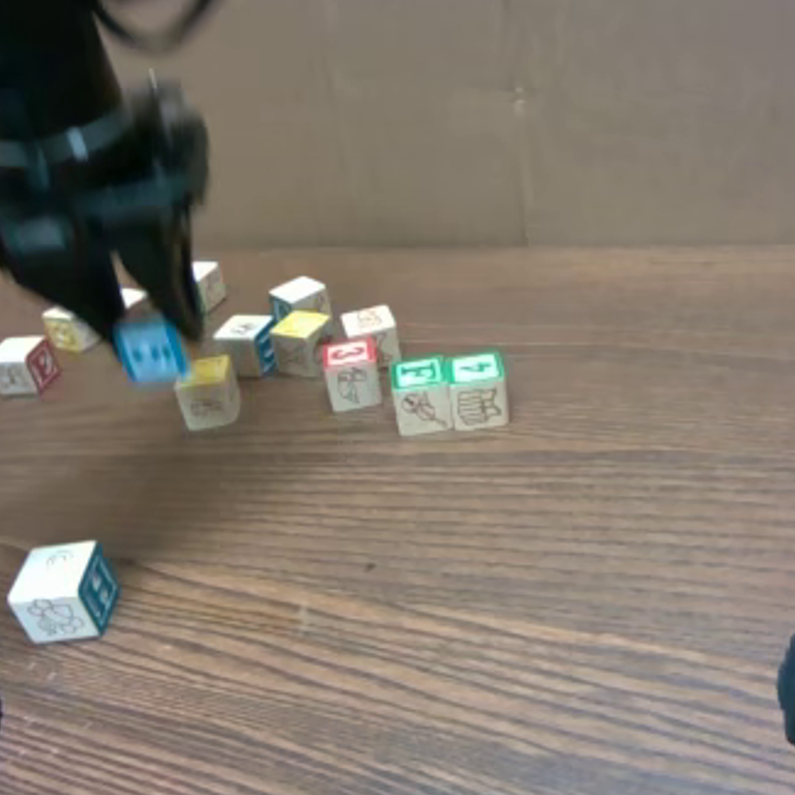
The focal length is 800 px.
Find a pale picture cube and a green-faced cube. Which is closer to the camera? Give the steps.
Pale picture cube: pixel (64, 590), depth ≈ 32.7 cm
Green-faced cube: pixel (478, 382), depth ≈ 42.0 cm
Depths: 32.7 < 42.0
Closer to the camera: pale picture cube
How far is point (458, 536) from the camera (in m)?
0.363
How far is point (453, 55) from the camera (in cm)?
58.5
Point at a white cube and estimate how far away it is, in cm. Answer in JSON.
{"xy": [370, 324], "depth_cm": 49.2}
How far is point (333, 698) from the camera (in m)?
0.298
